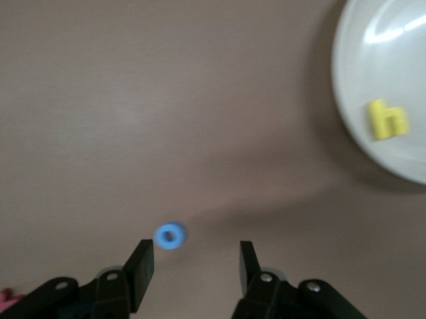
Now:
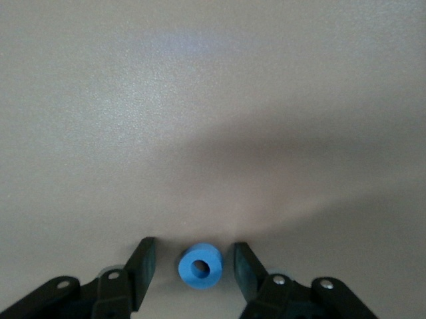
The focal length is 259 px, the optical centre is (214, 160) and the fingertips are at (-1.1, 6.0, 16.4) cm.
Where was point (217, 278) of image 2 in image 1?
[181, 242]
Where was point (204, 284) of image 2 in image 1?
[171, 245]
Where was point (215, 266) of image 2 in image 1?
[178, 234]
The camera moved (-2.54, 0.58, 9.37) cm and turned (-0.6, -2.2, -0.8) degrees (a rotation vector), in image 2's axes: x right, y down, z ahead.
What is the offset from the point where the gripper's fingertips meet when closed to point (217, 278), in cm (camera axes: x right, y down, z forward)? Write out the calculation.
Match in image 1: (181, 242)
Lens distortion: small
With the camera's turn undone = (181, 242) rotated by (0.6, 2.2, 0.8) degrees = (190, 238)
Disparity in y = 238 - 278 = -40 px
Pixels from centre = 238 - 160 = 78 px
Depth = (focal length * move down - pixels from centre * move ahead) / disparity = (259 * 0.58 - 78 * 9.37) / (-40) = (150.22 - 730.86) / (-40) = -580.64 / (-40) = 14.5 cm
Right of the camera = (x - centre x) * depth / focal length = (217 - 214) * 14.5 / 259 = 0.2 cm
Down from the camera = (y - centre y) * depth / focal length = (278 - 160) * 14.5 / 259 = 6.6 cm
From the fingertips = (right, down, depth) - fingertips = (0.2, 6.6, 14.5) - (-1.1, 6.0, 16.4) = (1.3, 0.6, -1.9) cm
If I closed now, would that point be between the fingertips? yes
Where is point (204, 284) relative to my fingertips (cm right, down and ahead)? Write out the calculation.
Match in image 1: (171, 245)
Lens distortion: small
With the camera's turn undone = (171, 245) rotated by (0.6, 2.2, 0.8) degrees = (180, 241)
Disparity in y = 241 - 284 = -43 px
Pixels from centre = 241 - 160 = 81 px
Depth = (focal length * move down - pixels from centre * move ahead) / disparity = (259 * 0.58 - 81 * 9.37) / (-43) = (150.22 - 758.97) / (-43) = -608.75 / (-43) = 14.2 cm
Right of the camera = (x - centre x) * depth / focal length = (204 - 214) * 14.2 / 259 = -0.5 cm
Down from the camera = (y - centre y) * depth / focal length = (284 - 160) * 14.2 / 259 = 6.8 cm
From the fingertips = (right, down, depth) - fingertips = (-0.5, 6.8, 14.2) - (-1.1, 6.0, 16.4) = (0.6, 0.8, -2.2) cm
If I closed now, would that point be between the fingertips? yes
